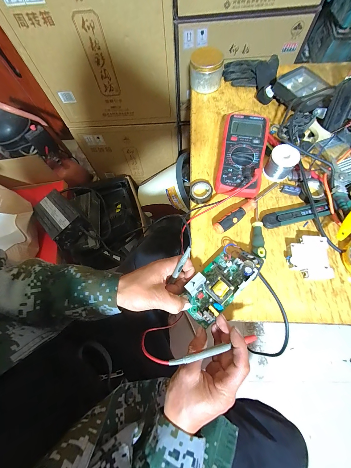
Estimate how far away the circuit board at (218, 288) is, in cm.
33.1
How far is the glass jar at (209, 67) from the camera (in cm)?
52.4
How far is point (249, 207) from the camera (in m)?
0.383
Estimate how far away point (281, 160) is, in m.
0.387
